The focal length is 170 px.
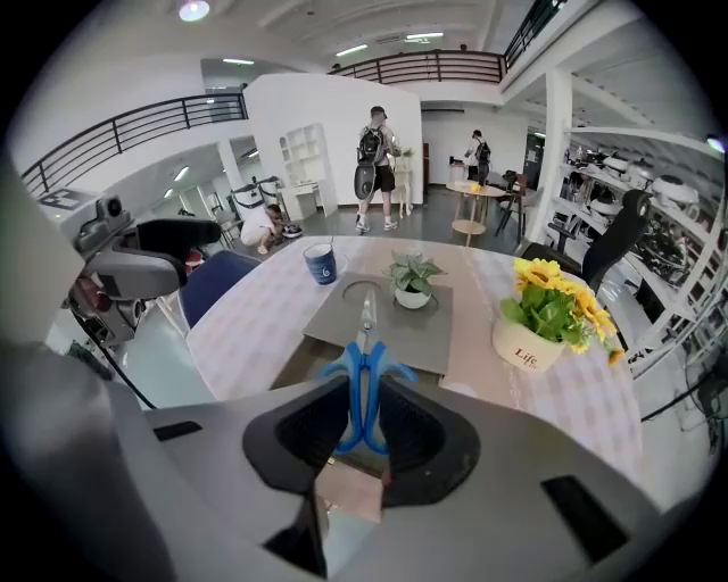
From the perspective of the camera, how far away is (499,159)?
3.35m

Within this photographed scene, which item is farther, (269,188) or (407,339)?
(269,188)

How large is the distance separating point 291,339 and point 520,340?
1.366 ft

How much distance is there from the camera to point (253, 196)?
10.090 ft

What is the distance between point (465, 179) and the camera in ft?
13.48

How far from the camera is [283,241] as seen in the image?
9.224 feet

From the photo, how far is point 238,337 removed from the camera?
36.0 centimetres

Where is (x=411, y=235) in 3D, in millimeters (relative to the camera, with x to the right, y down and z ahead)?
(661, -810, 2317)

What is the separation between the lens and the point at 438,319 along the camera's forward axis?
27.2 centimetres

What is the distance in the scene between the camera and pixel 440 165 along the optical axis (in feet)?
13.84

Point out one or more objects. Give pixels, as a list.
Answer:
- scissors [365,370]

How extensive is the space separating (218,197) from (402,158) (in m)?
8.64

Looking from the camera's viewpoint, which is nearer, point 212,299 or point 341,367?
point 341,367

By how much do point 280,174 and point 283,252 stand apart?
4409mm

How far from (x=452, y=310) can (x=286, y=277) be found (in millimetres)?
477

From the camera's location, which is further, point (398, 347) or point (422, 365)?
point (398, 347)

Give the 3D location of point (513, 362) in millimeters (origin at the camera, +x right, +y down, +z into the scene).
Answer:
(254, 117, 227)

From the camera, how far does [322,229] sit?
2.98 m
